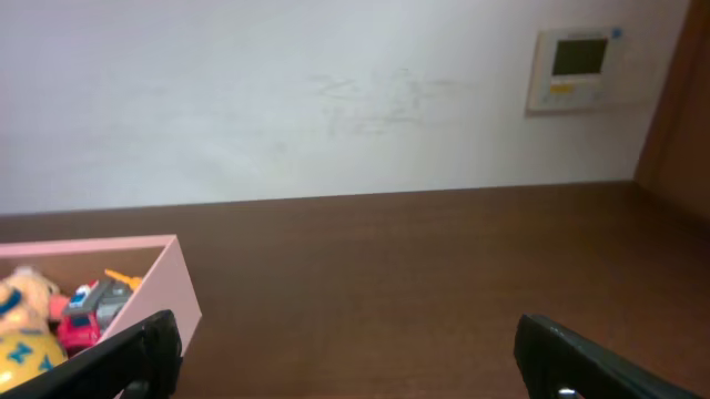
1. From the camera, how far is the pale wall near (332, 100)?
Around 0.578 metres
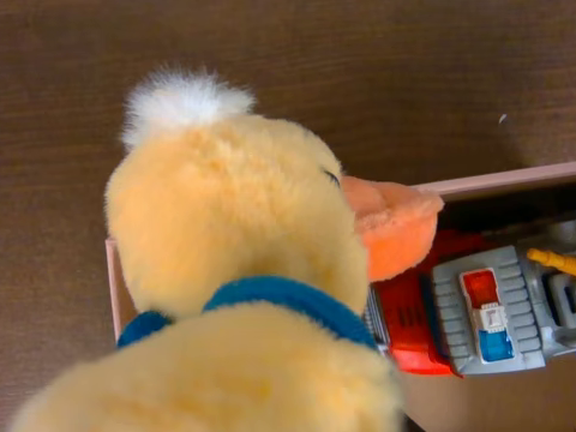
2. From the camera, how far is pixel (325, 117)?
Around 0.210 metres
